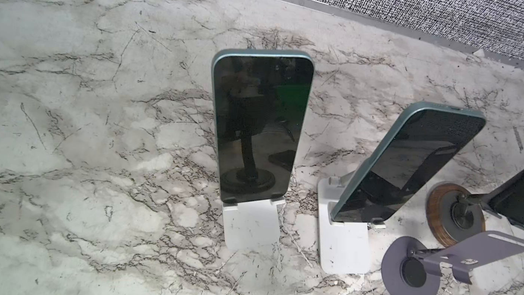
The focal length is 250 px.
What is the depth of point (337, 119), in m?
0.363
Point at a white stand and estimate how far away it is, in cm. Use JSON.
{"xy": [252, 229], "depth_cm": 29.5}
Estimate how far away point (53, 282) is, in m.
0.248
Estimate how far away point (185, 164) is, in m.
0.304
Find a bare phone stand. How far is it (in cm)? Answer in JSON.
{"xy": [411, 272], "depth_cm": 32.1}
